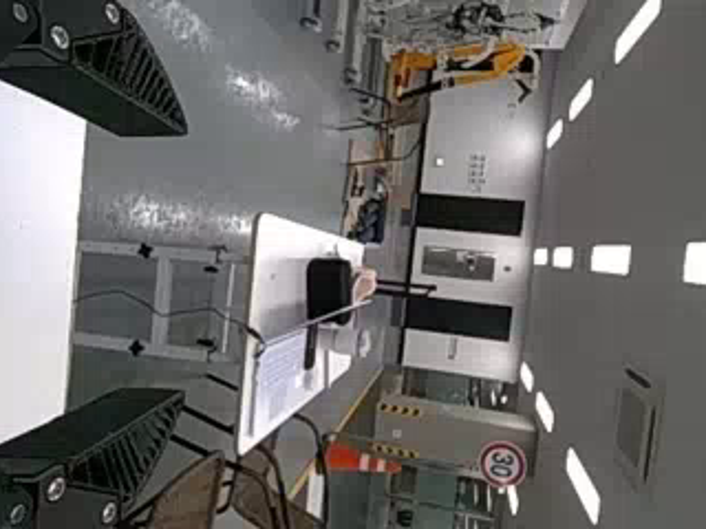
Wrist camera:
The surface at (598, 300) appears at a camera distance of 523.7 cm.
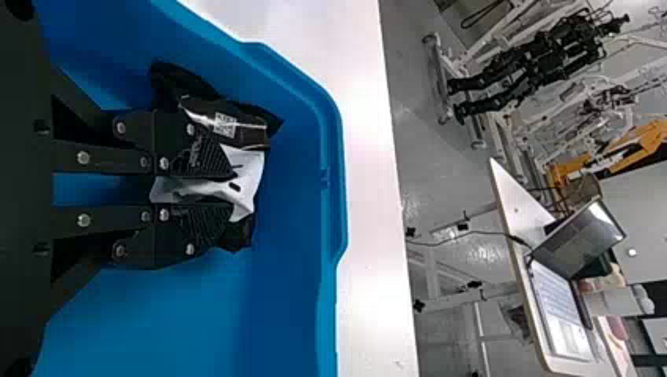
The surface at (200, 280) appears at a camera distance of 21.0 cm.
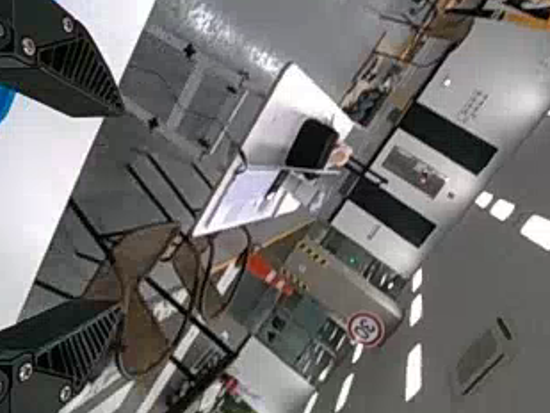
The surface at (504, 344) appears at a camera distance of 361.5 cm.
